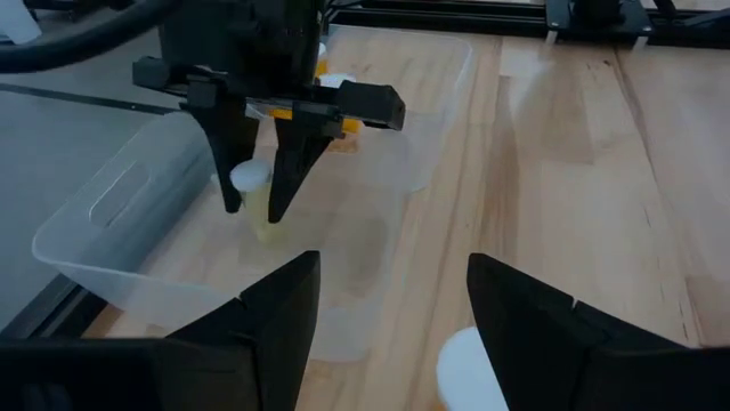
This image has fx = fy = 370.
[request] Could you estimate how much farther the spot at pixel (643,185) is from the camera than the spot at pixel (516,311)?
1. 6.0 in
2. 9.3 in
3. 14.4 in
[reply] 2. 9.3 in
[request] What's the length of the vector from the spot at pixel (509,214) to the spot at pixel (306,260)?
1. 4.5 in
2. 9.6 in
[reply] 2. 9.6 in
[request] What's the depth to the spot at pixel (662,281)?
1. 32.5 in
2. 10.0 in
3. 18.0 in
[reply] 2. 10.0 in
